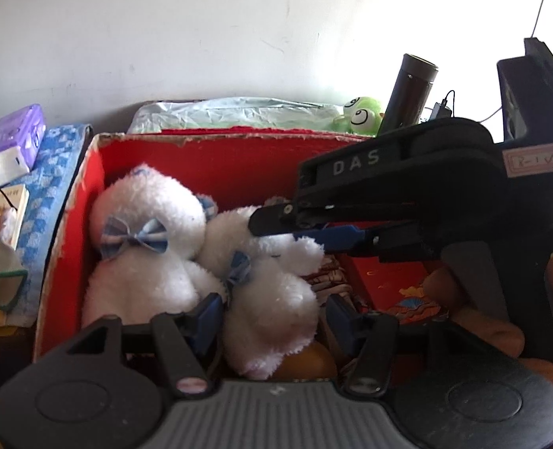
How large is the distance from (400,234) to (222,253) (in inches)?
4.30

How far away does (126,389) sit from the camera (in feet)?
0.17

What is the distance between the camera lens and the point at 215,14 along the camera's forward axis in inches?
17.35

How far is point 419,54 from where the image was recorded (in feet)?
1.90

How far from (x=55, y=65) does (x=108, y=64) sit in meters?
0.12

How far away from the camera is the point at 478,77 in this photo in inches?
25.59

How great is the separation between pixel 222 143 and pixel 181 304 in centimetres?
12.1

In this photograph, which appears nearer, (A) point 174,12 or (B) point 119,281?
(B) point 119,281

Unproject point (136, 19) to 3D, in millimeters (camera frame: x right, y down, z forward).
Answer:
(-261, -381, 401)

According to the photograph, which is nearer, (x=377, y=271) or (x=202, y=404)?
(x=202, y=404)

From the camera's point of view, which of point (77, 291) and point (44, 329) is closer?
point (44, 329)

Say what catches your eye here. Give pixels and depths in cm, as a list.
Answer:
- red cardboard box [73,218]: 12.7 cm
- bow [141,241]: 14.4 cm

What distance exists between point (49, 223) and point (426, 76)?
543 mm

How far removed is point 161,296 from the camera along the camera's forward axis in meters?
0.13

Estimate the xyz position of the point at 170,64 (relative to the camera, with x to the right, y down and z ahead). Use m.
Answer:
(-0.208, -0.314, 0.489)

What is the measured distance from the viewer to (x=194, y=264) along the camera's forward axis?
0.17 metres

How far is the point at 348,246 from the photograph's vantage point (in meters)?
0.18

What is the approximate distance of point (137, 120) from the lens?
0.45 meters
